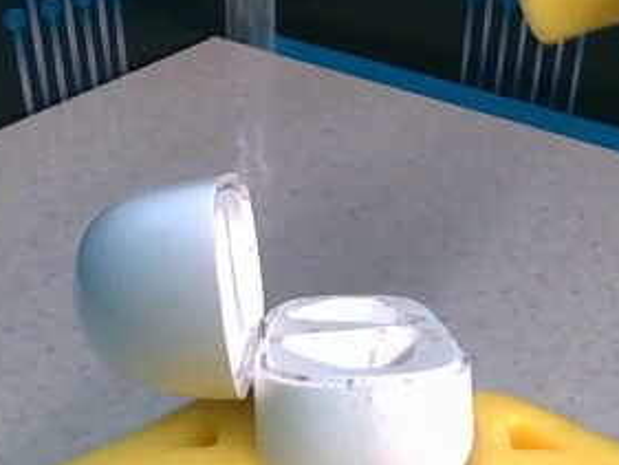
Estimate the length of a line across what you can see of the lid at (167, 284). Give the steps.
Real size ≈ 2.0 cm
Endpoints: (156, 190), (182, 396)
Size in the image = sqrt((182 - 156)^2 + (396 - 190)^2) = 208 px
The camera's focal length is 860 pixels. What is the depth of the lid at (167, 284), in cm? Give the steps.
Distance = focal length * real size / size in the image = 860 * 2.0 / 208 = 8.3 cm
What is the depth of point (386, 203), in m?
0.629
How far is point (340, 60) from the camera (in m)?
0.904
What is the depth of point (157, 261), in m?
0.079
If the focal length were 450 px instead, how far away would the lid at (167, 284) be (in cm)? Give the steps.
Distance = focal length * real size / size in the image = 450 * 2.0 / 208 = 4.3 cm
